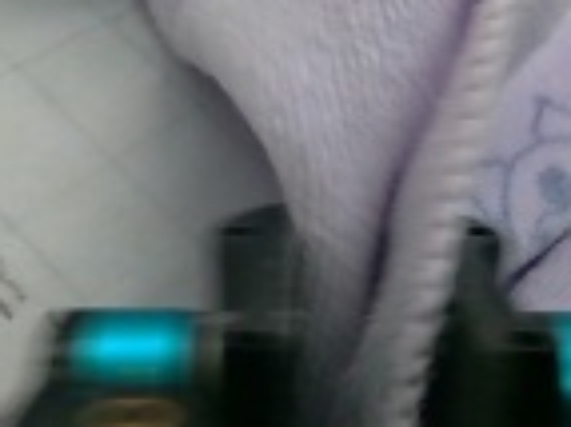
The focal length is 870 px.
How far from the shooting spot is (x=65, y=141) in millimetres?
139

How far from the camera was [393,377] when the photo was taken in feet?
0.297

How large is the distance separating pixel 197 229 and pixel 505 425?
0.068 m

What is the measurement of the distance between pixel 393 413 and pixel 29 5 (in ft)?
0.335

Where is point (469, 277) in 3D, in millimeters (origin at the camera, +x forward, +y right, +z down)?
(92, 19, 7)

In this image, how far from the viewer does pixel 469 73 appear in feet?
0.319

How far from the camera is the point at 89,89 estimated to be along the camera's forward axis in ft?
0.479

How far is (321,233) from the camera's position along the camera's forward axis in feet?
0.324

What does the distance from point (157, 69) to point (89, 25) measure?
1.5 centimetres

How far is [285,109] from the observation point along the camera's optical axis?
3.98 inches

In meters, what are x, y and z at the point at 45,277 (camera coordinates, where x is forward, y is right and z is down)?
(0.125, -0.035, 0.009)

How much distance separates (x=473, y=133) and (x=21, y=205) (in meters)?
0.071

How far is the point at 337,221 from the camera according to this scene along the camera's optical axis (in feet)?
0.324

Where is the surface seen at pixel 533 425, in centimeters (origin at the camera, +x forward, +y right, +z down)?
(8.0, 2.3, 2.0)

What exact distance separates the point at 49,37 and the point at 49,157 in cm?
2.6

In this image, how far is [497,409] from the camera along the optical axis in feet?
0.259

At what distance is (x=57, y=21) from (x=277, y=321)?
0.302 feet

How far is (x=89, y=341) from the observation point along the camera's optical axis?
8.2 cm
